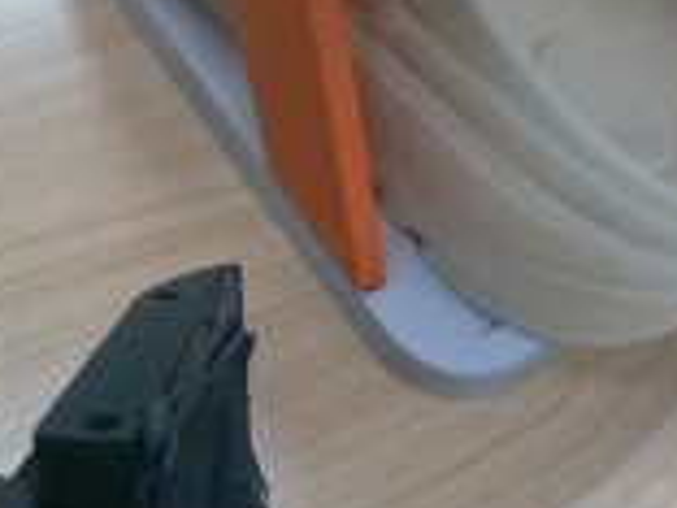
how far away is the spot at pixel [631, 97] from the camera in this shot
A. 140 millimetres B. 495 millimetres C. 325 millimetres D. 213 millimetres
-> D
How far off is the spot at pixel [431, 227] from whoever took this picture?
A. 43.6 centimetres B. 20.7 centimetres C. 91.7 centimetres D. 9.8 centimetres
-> B
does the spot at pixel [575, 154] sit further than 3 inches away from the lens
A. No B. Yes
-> B
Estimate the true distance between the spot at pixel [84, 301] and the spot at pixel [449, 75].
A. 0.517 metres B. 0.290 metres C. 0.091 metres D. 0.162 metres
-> C
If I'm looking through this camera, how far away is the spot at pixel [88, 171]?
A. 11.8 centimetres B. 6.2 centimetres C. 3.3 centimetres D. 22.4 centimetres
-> D
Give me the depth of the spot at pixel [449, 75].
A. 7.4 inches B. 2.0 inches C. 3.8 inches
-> A
